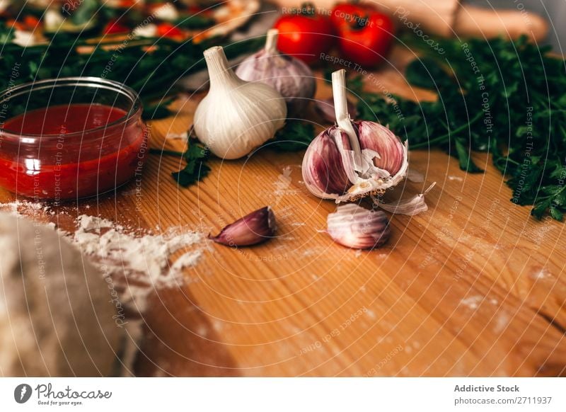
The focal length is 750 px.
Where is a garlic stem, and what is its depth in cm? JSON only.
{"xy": [345, 116], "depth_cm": 43.2}
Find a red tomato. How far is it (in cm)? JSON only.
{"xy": [304, 35], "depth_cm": 62.0}
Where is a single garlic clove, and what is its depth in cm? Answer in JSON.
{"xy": [326, 165], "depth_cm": 42.2}
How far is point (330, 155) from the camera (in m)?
0.421
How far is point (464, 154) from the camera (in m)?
0.483
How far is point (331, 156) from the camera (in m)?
0.421
